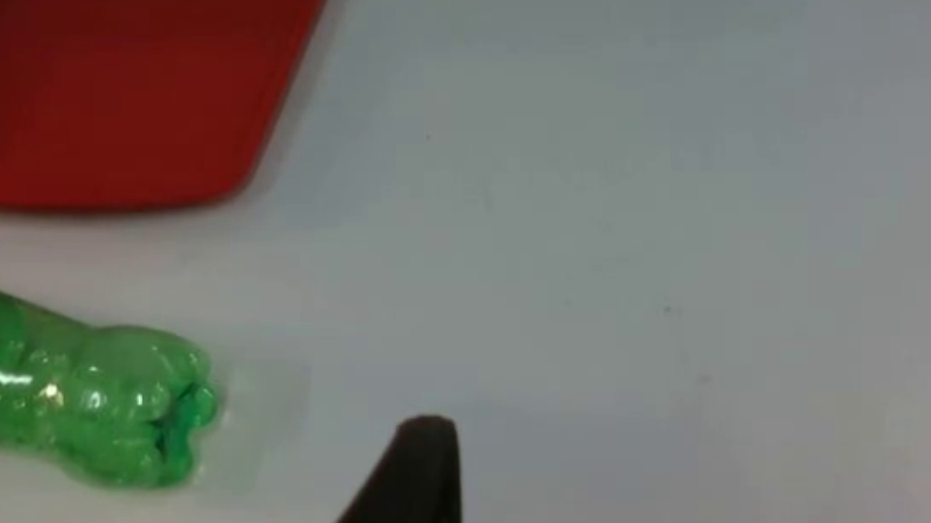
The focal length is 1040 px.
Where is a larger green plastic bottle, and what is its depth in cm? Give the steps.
Pixel: (115, 398)
Edge pixels: (59, 457), (92, 327)
Span in pixels = √((92 - 59)² + (457 - 327)²) = 134 px
Real span ≈ 4.9 cm
Distance = focal length × real span / span in pixels = 1040 × 4.9 / 134 = 38.0 cm
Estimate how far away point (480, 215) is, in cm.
49.6
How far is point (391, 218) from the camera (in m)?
0.497
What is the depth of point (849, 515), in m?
0.396
